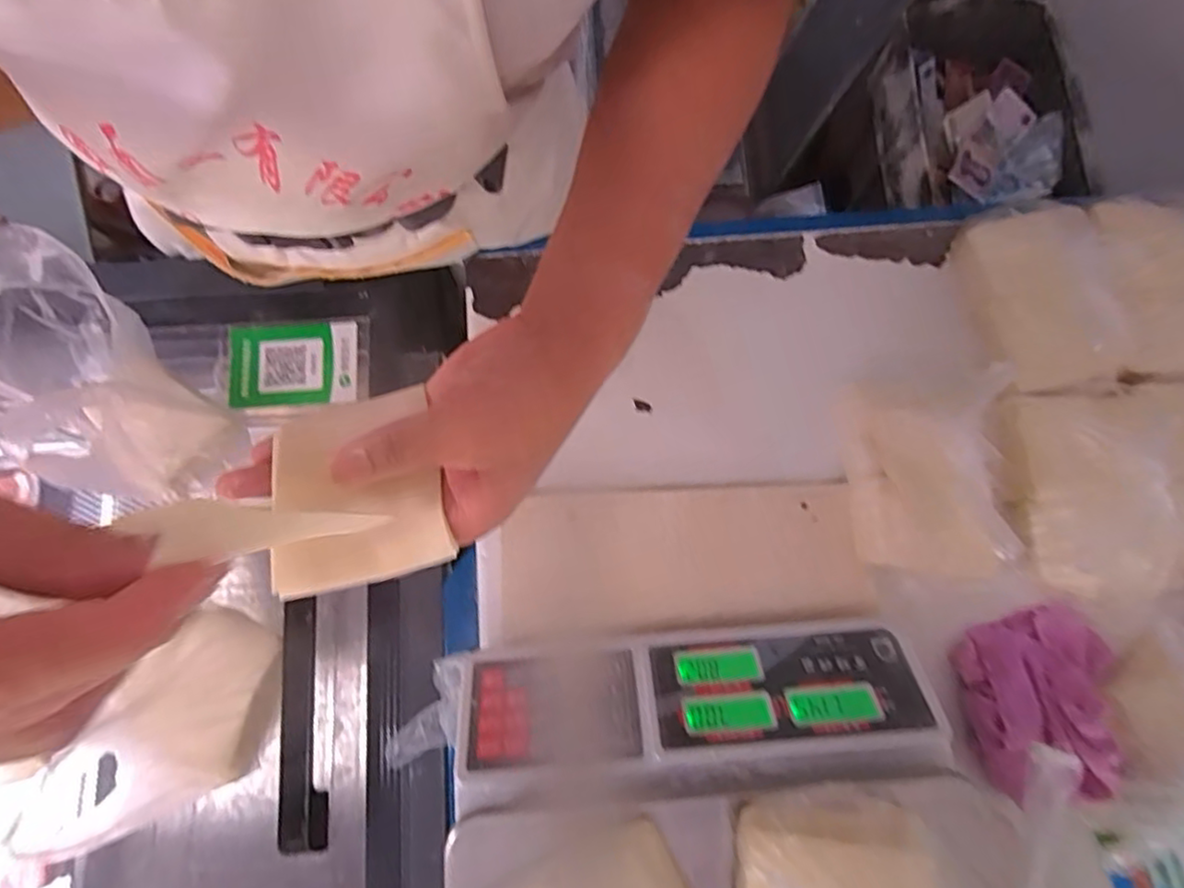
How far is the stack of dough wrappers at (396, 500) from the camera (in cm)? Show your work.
Edges: (272, 585), (458, 544)
Real size: about 8.9 cm
Size in pixels = sqrt((458 - 272)^2 + (585 - 544)^2) = 190 px
Focal length: about 640 px
Distance = focal length * real size / size in pixels = 640 * 8.9 / 190 = 30.0 cm
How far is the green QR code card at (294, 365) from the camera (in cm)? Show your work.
Edges: (227, 368), (359, 362)
Real size: about 12.7 cm
Size in pixels = sqrt((359 - 227)^2 + (368 - 362)^2) = 132 px
Distance = focal length * real size / size in pixels = 640 * 12.7 / 132 = 61.6 cm
